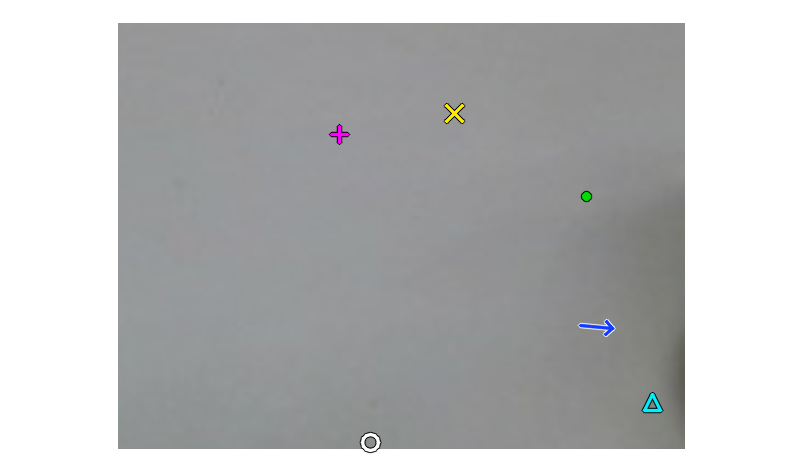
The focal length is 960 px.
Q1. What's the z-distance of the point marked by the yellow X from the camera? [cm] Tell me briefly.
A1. That's 30.6 centimetres.

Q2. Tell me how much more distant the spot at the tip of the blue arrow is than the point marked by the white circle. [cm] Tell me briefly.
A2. Around 4.5 centimetres deeper.

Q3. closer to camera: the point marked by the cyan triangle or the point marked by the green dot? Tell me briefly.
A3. The point marked by the cyan triangle is in front.

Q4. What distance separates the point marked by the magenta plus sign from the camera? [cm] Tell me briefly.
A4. Somewhere near 28.4 centimetres.

